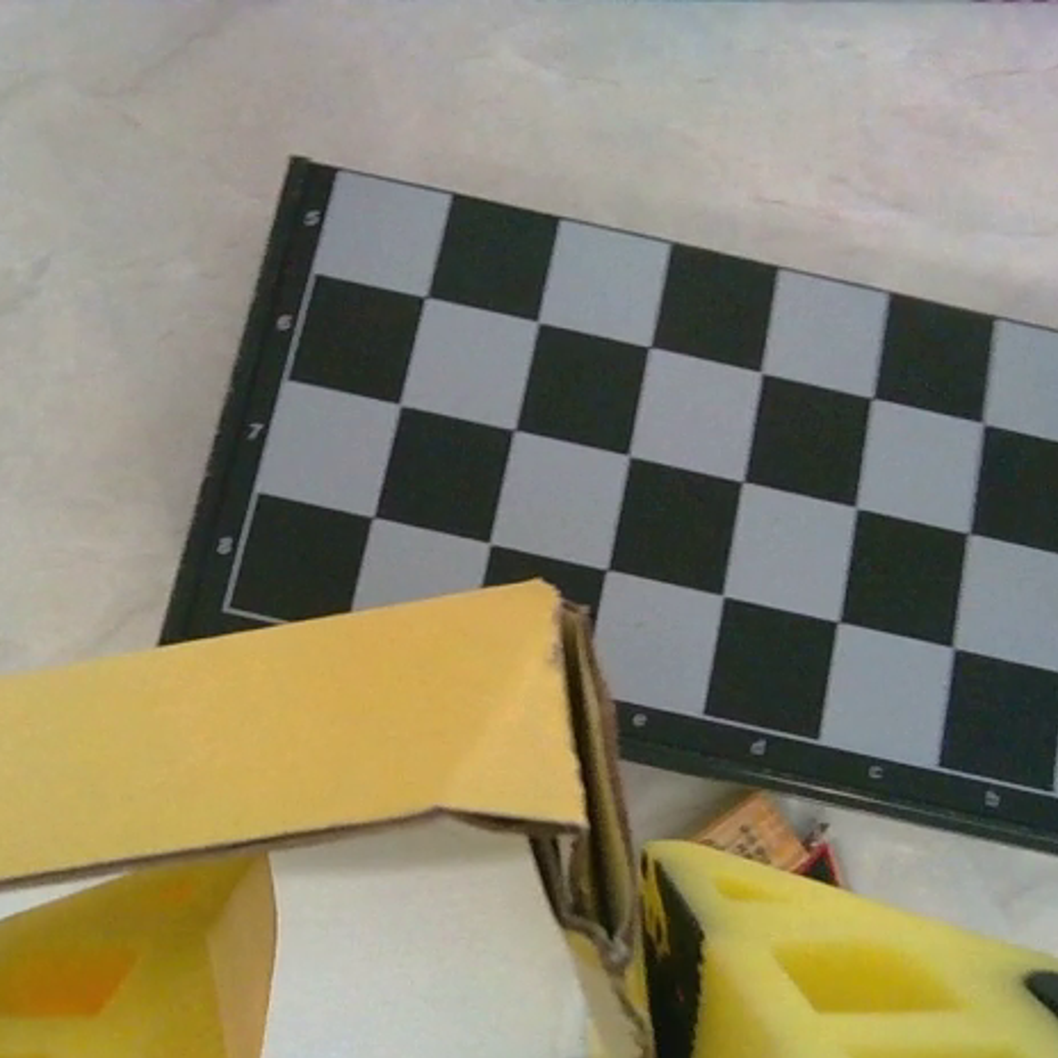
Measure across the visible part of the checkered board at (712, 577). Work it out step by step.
Real span ≈ 17.6 cm
Endpoints: (669, 765), (783, 269)
Span in the image = √((783 - 669)² + (765 - 269)²) = 509 px
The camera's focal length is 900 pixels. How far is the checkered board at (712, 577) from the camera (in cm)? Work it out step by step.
Depth = focal length · real span / span in the image = 900 · 17.6 / 509 = 31.1 cm
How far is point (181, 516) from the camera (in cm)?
33.6
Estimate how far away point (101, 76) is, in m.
0.362
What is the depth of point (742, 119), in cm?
36.7
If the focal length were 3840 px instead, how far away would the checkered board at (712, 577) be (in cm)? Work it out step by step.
Depth = focal length · real span / span in the image = 3840 · 17.6 / 509 = 132.8 cm
